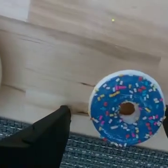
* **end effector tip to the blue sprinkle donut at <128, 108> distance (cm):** 1.4
